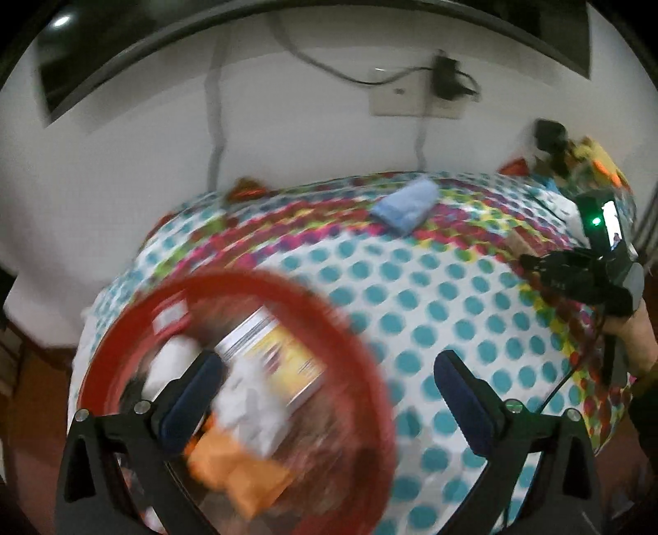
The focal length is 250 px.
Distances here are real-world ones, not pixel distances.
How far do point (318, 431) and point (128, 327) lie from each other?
0.813 ft

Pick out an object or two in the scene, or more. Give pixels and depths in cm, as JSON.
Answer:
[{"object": "round red tray", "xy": [362, 358], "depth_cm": 18.1}, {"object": "small red box", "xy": [171, 317], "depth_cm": 21.1}, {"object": "yellow box", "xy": [276, 354], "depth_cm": 19.7}]

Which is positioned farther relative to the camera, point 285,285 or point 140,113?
point 140,113

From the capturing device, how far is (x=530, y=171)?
42.9 centimetres

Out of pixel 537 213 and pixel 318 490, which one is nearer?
pixel 318 490

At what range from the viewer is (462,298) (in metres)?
0.25

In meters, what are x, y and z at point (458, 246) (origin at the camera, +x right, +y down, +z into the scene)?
(0.174, -0.044, 0.303)

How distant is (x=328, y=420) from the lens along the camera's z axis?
0.19 metres

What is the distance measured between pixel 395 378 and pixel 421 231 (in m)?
0.21

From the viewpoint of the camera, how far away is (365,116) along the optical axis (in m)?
0.35

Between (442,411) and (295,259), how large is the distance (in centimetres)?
23.5

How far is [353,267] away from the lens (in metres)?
0.29

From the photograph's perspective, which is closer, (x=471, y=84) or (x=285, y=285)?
(x=285, y=285)

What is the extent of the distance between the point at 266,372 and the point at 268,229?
9.12 inches

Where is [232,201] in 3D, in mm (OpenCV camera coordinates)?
(-168, -136, 408)

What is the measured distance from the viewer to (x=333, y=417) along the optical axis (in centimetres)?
18.7

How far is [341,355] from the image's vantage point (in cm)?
21.5

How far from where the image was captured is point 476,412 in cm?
6.5
